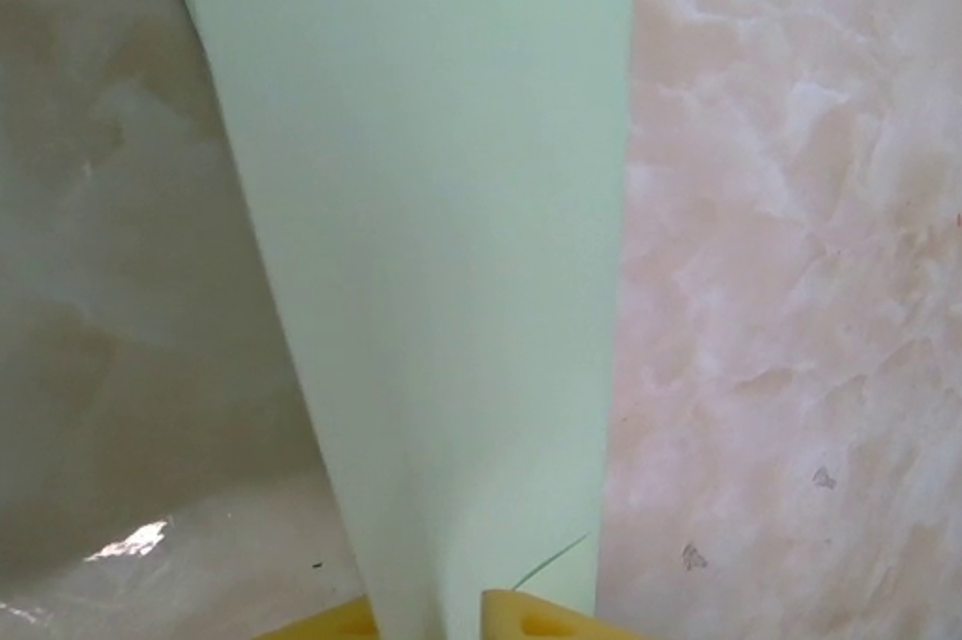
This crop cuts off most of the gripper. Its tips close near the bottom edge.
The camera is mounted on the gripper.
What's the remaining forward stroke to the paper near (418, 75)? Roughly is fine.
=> Roughly 0.04m.
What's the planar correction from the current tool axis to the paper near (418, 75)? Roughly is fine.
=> 0.01m to the left, then 0.06m up.
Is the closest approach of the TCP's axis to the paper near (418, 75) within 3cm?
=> No.
